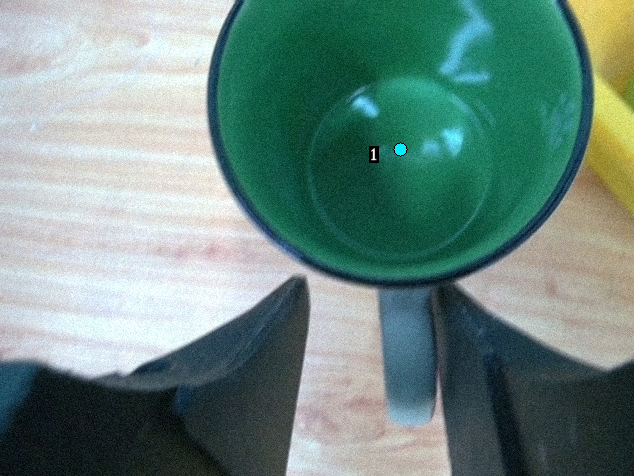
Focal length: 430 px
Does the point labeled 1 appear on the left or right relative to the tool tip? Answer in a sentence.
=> Aligning the TCP with the point labeled 1 requires a shift to the right.
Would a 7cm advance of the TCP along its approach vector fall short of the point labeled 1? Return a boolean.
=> false
